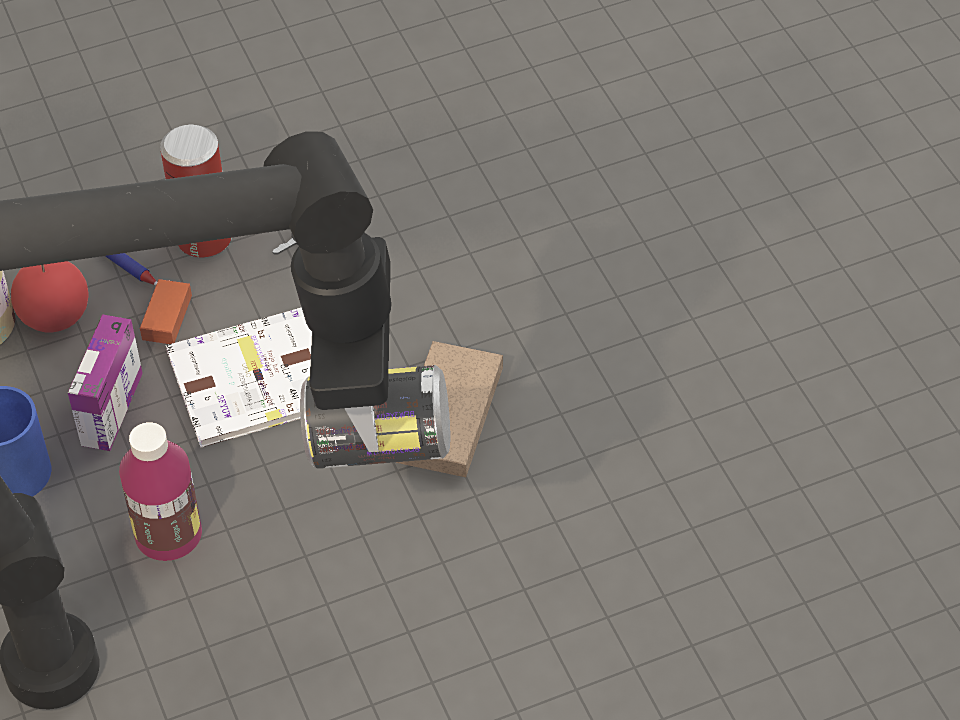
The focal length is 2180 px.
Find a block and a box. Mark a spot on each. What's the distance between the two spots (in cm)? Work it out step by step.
Block: at (165, 311), depth ≈ 202.2 cm
Box: at (105, 382), depth ≈ 189.8 cm
Gap across the image ≈ 7.3 cm
Depth gap = 202.2 - 189.8 = 12.4 cm
Total distance = √(gap across the image² + depth gap²) = √(7.3² + 12.4²) = 14.4 cm
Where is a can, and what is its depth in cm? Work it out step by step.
Pixel: (396, 423)
Edge pixels: (301, 423), (448, 410)
Size in the image = √((448 - 301)² + (423 - 410)²) = 148 px
Real size ≈ 11.5 cm
Depth = focal length · real size / size in the image = 2180 · 11.5 / 148 = 169.4 cm
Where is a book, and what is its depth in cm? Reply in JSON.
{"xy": [243, 376], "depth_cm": 198.3}
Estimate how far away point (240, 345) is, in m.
2.006
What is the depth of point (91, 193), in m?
1.441
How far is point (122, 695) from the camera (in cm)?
178.7
